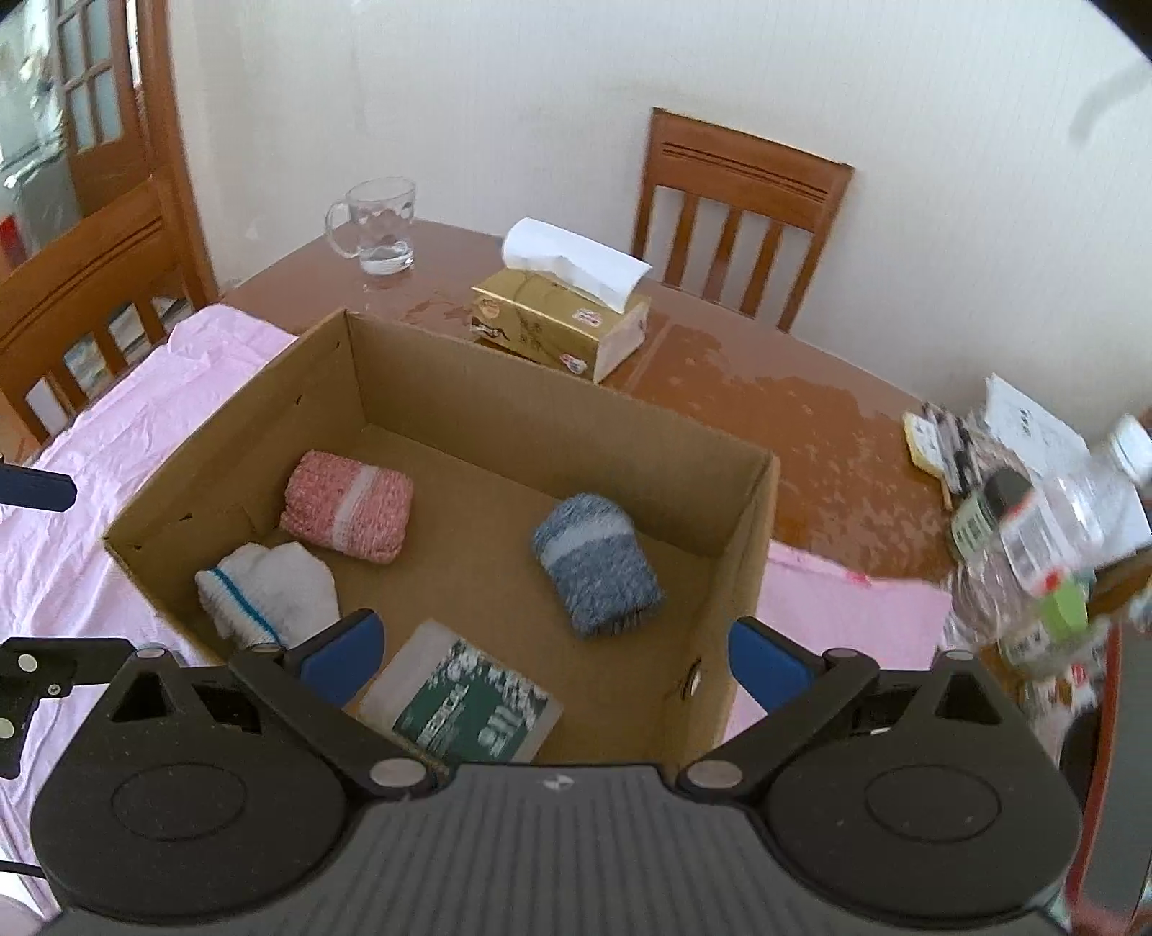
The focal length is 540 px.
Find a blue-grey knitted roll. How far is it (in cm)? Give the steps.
Location: (585, 547)
Edges: (564, 501), (630, 628)
Span in pixels = sqrt((630 - 564)^2 + (628 - 501)^2) = 143 px
Physical span ≈ 8.5 cm
Distance = focal length * physical span / span in pixels = 540 * 8.5 / 143 = 32.1 cm
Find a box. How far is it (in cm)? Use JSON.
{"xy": [525, 313], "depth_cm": 42.5}
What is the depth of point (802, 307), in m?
0.976
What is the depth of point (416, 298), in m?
0.520
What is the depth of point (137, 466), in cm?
34.3
